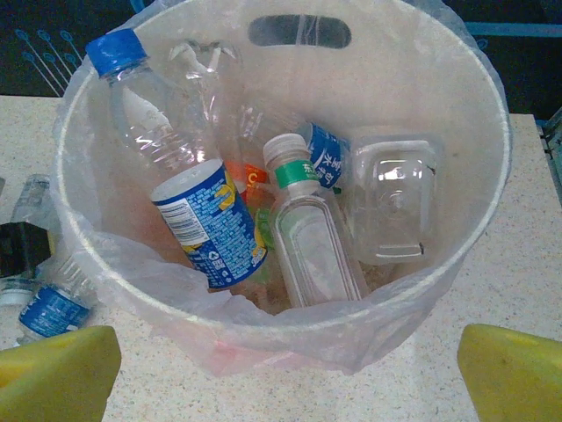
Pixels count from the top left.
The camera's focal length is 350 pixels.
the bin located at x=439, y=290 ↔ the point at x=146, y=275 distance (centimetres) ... 14
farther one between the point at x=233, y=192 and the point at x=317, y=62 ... point at x=317, y=62
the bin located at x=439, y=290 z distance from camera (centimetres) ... 16
